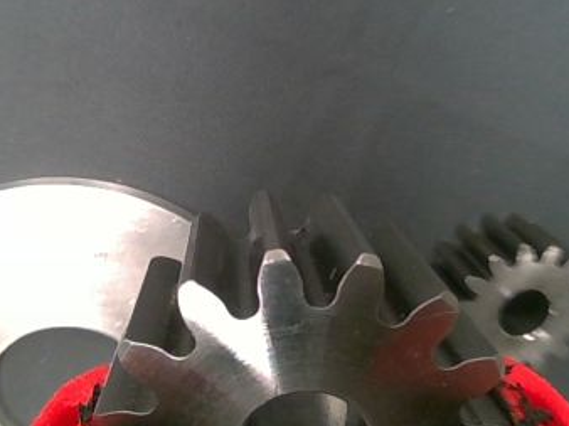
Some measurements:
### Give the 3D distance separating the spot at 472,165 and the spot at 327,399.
5.2 in

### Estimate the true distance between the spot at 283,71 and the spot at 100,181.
2.4 in

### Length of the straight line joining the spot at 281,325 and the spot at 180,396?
0.6 in

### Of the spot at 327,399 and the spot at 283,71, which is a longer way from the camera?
the spot at 283,71

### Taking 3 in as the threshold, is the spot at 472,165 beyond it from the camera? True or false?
true

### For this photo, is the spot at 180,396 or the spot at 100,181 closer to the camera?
the spot at 180,396

